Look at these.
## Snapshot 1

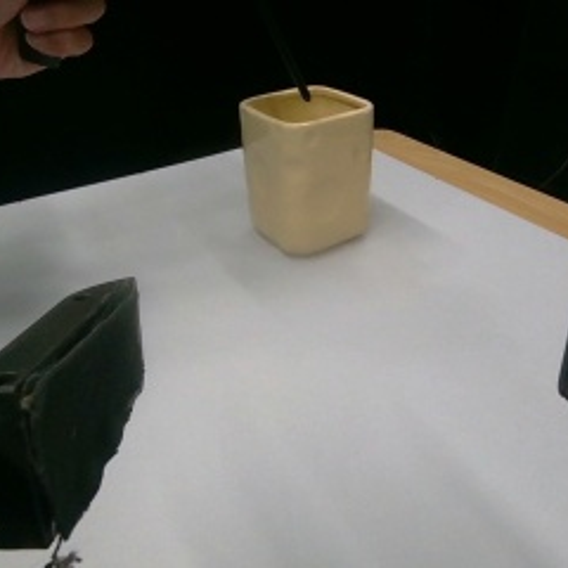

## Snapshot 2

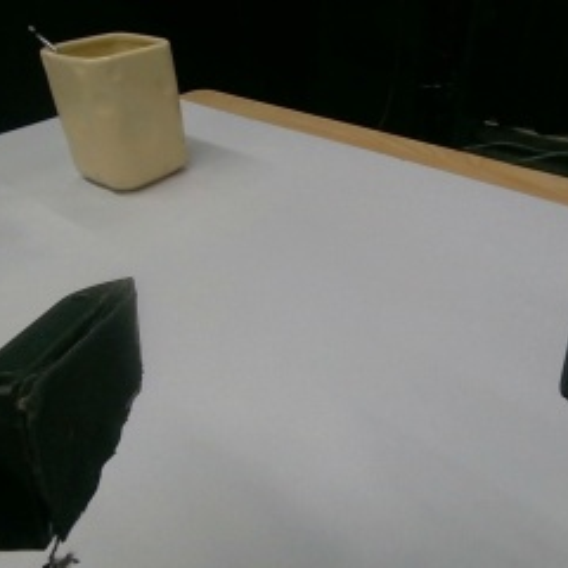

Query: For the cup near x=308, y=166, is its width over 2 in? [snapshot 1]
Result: Yes
